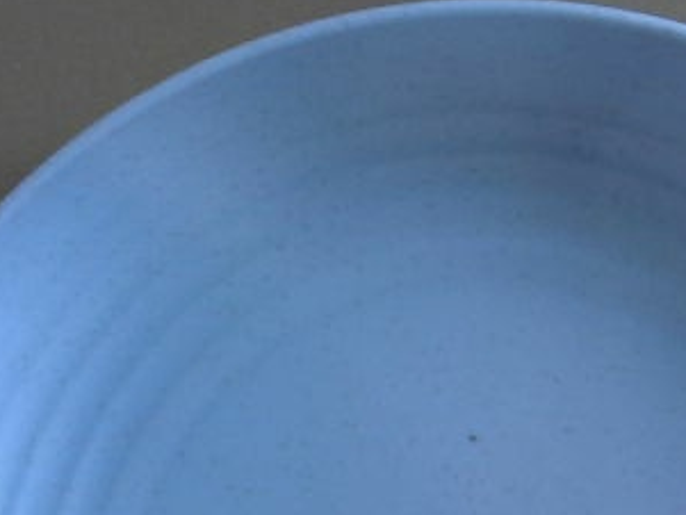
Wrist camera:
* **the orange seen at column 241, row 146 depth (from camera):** orange not found
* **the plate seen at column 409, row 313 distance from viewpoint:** 0.199 m
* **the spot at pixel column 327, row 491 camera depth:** 0.200 m
